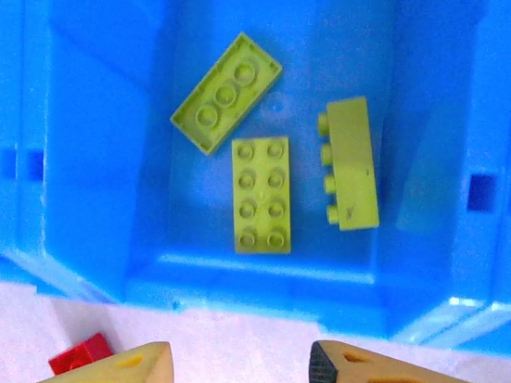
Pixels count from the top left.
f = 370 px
1. To pan the camera from the green lego at x=245, y=71 toward the red lego at x=93, y=350, which way should it not turn, right or left?
Right.
2. Tearing strips off a print of this image starting at its bottom, which of the red lego at x=93, y=350 or the green lego at x=245, y=71 is torn away first?
The red lego.
3. To move the red lego at x=93, y=350 onto the spot of the green lego at x=245, y=71 by the shortest path, which way does it go in the image, right or left?
Right.
4. Pushing a blind up over this picture from the bottom, which disappears first: the green lego at x=245, y=71 or the red lego at x=93, y=350?
The red lego.
